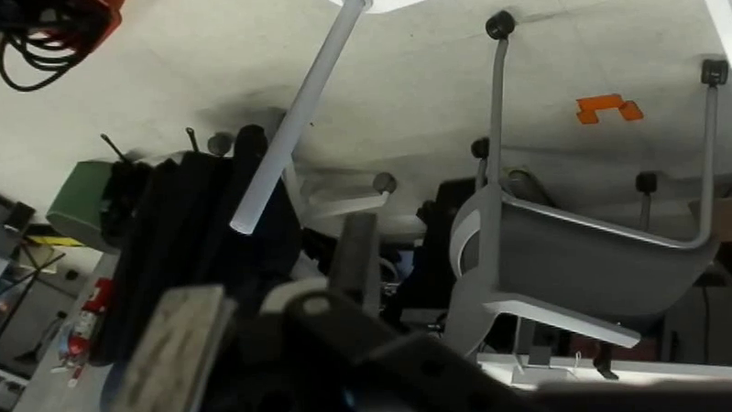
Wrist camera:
- Give me the depth of the point at (402,215). Round it. Tell me briefly.
- The point at (402,215) sits 2.5 meters from the camera.
- distance from the point at (402,215) to the point at (327,140)? Round it. Tell me briefly.
- A string stretched from the point at (402,215) to the point at (327,140) would measure 0.5 meters.
- distance from camera to the point at (688,194)? Round it. Tell me briefly.
- The point at (688,194) sits 1.8 meters from the camera.
- How far away does the point at (325,196) sit from the point where this was shot? Round it. Tell me briefly.
- In this image, the depth of the point at (325,196) is roughly 2.3 meters.
